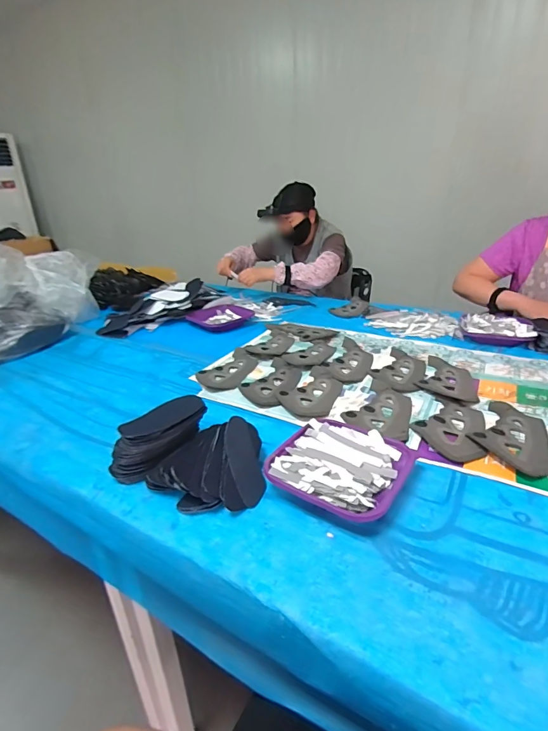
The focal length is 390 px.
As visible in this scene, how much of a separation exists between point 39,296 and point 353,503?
4.189ft

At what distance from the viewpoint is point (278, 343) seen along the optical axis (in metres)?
1.114

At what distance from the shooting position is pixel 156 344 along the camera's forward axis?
3.834 feet

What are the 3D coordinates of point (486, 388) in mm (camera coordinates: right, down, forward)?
(457, 48, 837)

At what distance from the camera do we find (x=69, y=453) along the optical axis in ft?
2.194

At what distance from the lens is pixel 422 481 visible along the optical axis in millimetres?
578

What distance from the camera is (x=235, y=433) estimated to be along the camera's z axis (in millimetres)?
616

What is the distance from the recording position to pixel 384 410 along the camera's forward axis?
29.77 inches

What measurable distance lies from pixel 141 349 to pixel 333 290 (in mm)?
997

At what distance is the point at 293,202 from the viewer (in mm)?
1715

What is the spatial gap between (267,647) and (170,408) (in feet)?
1.150

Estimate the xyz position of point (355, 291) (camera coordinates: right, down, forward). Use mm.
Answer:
(424, -384, 2030)

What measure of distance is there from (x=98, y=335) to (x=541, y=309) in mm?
1407

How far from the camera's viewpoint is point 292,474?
1.789ft

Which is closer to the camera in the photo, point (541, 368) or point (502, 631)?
point (502, 631)

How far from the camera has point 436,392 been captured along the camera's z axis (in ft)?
2.694

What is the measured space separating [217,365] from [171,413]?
1.242 ft

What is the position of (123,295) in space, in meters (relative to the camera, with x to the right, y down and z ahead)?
(-0.614, -0.286, 1.590)

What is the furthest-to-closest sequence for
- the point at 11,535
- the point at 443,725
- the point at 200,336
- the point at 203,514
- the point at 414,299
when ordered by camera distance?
the point at 414,299 > the point at 11,535 > the point at 200,336 > the point at 203,514 > the point at 443,725

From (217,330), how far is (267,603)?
93.9 centimetres

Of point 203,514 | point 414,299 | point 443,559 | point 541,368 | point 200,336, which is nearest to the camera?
point 443,559

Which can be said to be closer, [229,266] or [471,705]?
[471,705]
